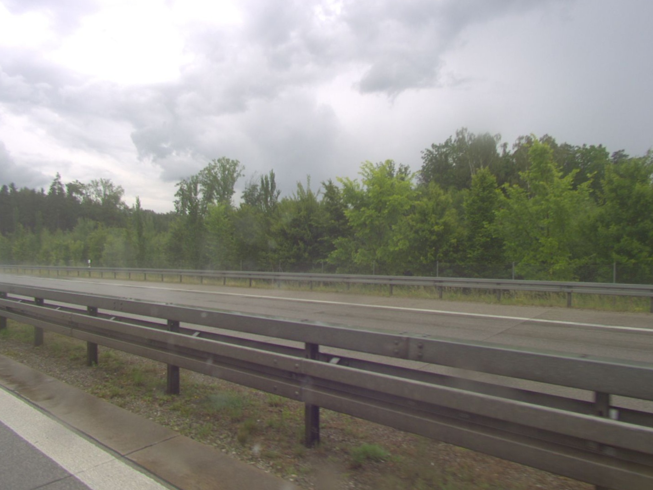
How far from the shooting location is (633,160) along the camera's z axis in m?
15.6

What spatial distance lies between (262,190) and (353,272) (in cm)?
812

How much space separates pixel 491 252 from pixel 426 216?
3.05 metres

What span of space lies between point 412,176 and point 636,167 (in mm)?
8665

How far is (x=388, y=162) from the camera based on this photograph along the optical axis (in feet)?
69.5

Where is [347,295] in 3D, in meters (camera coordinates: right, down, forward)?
(0.83, 1.98, 18.35)

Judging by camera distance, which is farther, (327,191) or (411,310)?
(327,191)

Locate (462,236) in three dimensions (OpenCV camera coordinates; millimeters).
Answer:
(5600, -348, 19103)

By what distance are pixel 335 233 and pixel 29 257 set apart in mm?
43982

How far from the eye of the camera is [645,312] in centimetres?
1279

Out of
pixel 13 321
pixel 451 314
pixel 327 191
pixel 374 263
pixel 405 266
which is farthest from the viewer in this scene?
pixel 327 191

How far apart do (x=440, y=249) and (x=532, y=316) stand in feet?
26.3

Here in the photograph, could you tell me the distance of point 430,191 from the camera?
2054 centimetres

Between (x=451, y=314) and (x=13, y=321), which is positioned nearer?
(x=13, y=321)

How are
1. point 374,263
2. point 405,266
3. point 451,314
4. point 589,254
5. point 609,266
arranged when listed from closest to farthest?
1. point 451,314
2. point 609,266
3. point 589,254
4. point 405,266
5. point 374,263

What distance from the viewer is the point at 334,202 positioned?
23538 mm

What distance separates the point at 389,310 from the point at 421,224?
8.28 metres

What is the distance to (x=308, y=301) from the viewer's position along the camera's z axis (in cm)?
1618

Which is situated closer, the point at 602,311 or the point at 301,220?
the point at 602,311

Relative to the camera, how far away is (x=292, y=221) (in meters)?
24.4

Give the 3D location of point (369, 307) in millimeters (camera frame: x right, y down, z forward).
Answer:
(1341, 1890, 14381)

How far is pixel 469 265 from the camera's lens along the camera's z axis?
18995mm

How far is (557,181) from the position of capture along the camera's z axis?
1827 cm
